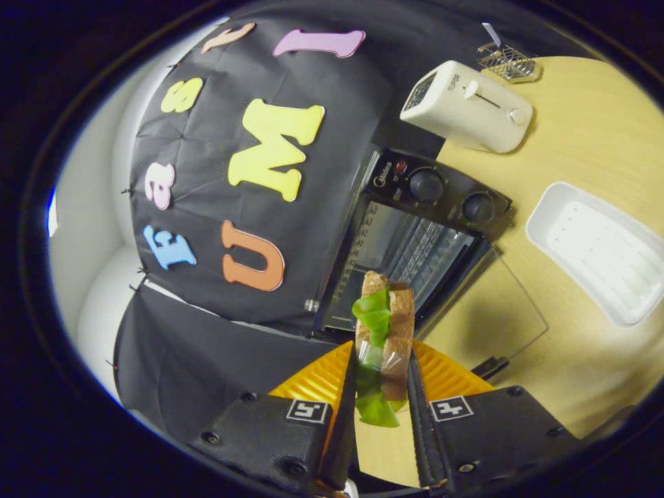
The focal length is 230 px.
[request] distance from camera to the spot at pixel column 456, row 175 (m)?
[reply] about 0.196 metres
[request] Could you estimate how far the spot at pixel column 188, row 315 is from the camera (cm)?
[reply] about 91.8 centimetres
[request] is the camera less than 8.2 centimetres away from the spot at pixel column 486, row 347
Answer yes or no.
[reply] no
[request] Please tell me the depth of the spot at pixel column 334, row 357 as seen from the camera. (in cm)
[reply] about 11.6 centimetres
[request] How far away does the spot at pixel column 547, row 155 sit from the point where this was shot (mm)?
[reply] about 156 millimetres
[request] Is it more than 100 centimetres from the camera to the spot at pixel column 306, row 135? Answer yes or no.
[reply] no
